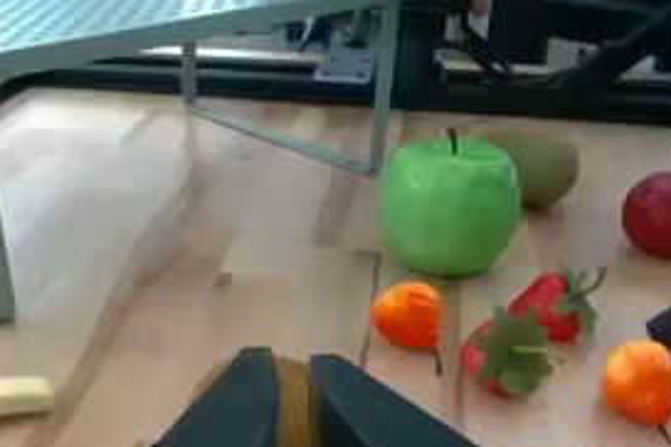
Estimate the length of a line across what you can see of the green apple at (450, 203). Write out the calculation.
True span ≈ 6.0 cm
Endpoints: (381, 203), (519, 203)
Apparent span = 519 - 381 = 138 px
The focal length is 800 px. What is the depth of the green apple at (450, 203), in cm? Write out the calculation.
Depth = focal length × true span / apparent span = 800 × 6.0 / 138 = 34.8 cm
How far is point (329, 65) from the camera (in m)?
0.596
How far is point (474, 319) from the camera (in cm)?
32.8
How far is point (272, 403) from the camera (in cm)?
8.8
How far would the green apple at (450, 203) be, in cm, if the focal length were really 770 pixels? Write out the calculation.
Depth = focal length × true span / apparent span = 770 × 6.0 / 138 = 33.5 cm
